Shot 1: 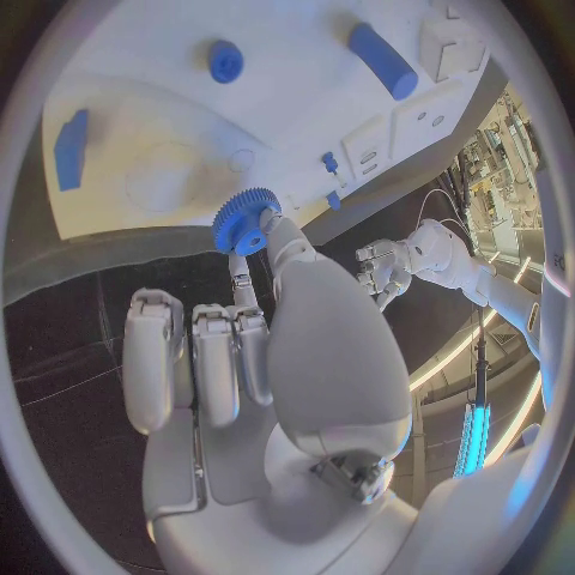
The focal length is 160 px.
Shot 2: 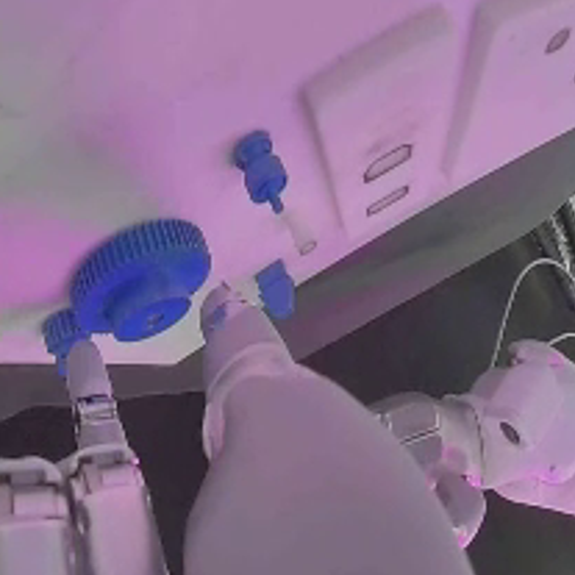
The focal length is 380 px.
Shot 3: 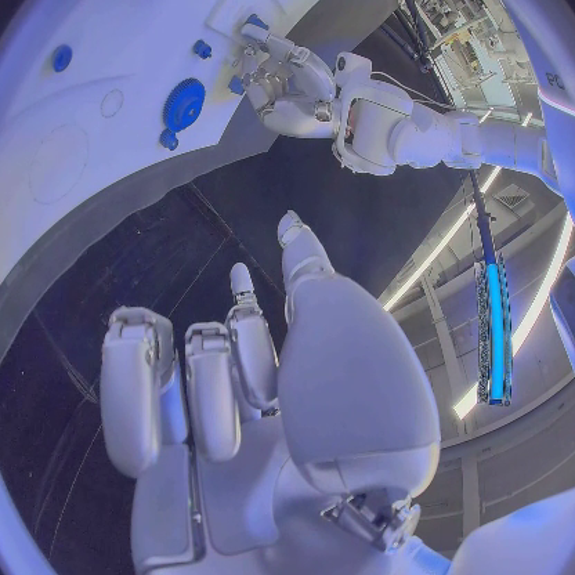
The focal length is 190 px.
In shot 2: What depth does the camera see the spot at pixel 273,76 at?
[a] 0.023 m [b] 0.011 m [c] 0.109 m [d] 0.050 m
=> c
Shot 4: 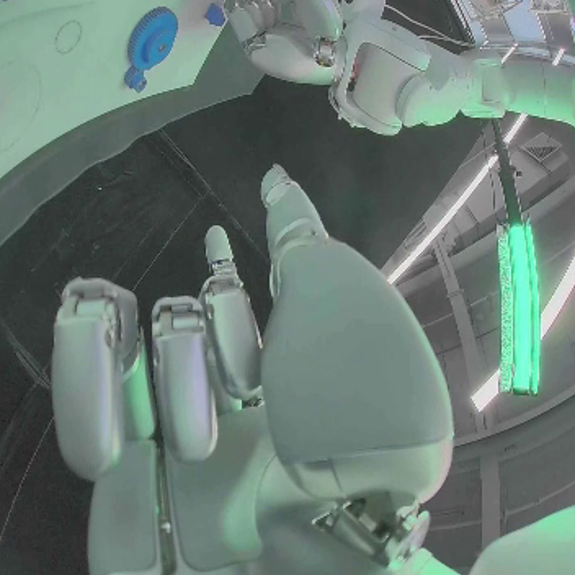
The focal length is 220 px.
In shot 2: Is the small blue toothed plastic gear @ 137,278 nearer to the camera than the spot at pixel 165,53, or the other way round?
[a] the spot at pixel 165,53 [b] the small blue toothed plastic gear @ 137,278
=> a
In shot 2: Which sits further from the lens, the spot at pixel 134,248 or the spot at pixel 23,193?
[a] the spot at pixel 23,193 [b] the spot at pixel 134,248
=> b
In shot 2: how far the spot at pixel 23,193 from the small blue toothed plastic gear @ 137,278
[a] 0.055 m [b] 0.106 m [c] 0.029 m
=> a
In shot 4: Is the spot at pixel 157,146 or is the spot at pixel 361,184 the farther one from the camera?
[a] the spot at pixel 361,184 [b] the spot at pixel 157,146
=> a
